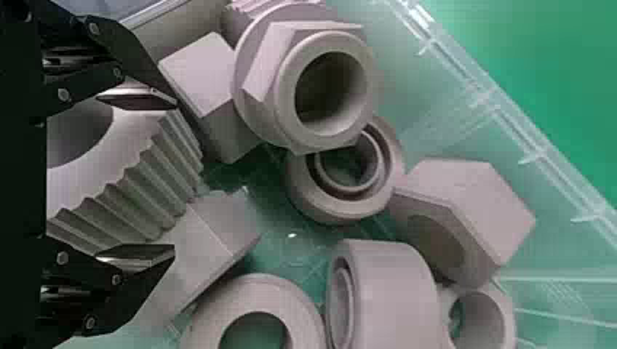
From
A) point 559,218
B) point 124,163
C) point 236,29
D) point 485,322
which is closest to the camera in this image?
point 124,163

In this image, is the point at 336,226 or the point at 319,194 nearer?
the point at 319,194

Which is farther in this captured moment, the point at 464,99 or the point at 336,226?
the point at 336,226

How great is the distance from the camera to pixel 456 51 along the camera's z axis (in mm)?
194

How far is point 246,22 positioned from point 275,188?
0.140 metres

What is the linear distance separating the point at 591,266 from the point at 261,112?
23.6 cm

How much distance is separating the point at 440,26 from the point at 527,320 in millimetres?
253

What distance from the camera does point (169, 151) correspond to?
174 mm

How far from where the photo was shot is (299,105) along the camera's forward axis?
0.218 m

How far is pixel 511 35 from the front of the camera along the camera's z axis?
42.7 cm

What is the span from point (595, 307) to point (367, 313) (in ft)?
0.568

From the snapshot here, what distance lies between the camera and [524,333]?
26.2 cm

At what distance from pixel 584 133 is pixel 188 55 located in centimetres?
47.2

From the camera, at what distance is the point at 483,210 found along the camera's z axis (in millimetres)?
196

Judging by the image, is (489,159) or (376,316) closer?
(376,316)

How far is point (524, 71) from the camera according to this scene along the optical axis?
41.2 centimetres

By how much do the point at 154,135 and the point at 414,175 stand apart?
0.174 meters

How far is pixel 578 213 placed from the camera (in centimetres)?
19.1

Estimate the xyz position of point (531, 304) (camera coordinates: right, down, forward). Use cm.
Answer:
(19.1, 11.0, 26.7)

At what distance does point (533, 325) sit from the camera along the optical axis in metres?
0.261

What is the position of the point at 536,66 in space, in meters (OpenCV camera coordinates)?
(0.304, -0.150, 0.418)

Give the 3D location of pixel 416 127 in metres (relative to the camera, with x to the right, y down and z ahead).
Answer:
(0.085, -0.040, 0.249)

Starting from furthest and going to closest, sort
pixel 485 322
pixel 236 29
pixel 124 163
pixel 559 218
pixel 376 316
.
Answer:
1. pixel 485 322
2. pixel 236 29
3. pixel 559 218
4. pixel 376 316
5. pixel 124 163
